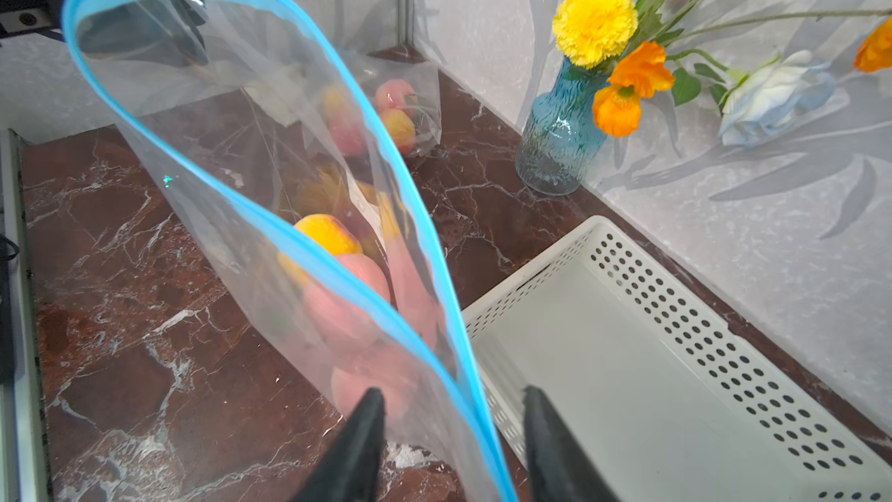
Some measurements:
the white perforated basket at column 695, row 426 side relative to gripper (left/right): right
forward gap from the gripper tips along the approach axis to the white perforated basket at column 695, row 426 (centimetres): 17.2
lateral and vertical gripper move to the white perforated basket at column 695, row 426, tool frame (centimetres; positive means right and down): [27.0, 27.8]
